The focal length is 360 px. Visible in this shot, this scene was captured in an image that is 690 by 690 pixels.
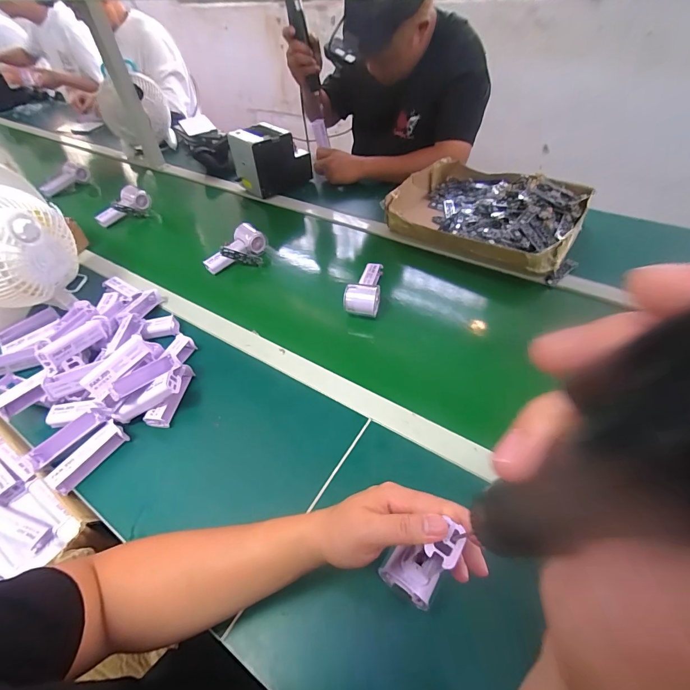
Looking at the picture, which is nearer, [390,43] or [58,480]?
[58,480]

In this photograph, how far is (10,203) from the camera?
59.5cm

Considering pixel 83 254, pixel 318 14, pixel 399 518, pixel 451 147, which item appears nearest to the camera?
pixel 399 518

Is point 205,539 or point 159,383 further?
point 159,383

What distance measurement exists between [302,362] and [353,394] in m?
0.108

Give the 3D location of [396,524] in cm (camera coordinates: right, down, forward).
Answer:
(4.2, 14.5, 29.1)

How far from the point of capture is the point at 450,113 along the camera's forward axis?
3.217ft

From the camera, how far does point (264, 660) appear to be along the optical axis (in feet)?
1.182

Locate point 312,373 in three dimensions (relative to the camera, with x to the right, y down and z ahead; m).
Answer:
(-0.054, 0.048, 0.596)

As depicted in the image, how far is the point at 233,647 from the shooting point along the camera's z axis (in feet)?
1.194

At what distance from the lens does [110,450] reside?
51.2cm

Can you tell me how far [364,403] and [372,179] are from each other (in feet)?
2.371

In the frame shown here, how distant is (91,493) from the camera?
0.490m

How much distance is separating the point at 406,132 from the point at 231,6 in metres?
1.896

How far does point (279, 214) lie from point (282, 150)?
162mm

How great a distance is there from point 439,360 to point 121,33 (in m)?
1.815

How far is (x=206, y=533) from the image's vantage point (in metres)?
0.365

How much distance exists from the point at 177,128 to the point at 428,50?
929mm

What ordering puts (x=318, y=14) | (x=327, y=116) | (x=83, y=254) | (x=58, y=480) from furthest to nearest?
(x=318, y=14), (x=327, y=116), (x=83, y=254), (x=58, y=480)

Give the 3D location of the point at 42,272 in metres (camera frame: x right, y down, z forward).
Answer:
(-0.545, -0.130, 0.650)

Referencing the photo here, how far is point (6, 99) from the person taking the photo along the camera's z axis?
1.882 metres

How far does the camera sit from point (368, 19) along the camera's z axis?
2.631 feet

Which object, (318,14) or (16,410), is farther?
(318,14)
